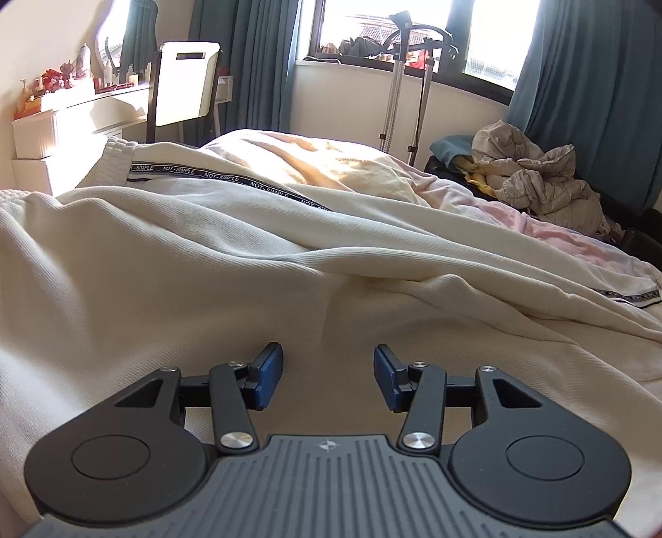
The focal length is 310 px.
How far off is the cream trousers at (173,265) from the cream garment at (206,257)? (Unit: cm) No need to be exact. That's roughly 2 cm.
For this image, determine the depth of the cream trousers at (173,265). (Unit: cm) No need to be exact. 15 cm from the camera.
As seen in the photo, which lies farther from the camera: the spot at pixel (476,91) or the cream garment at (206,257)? The spot at pixel (476,91) is further away.
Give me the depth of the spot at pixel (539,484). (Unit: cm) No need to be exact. It's 4 cm away.
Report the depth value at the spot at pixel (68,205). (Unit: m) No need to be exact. The camera is 0.15 m from the spot at pixel (68,205).
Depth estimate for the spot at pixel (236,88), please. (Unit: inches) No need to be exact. 59 in or so.
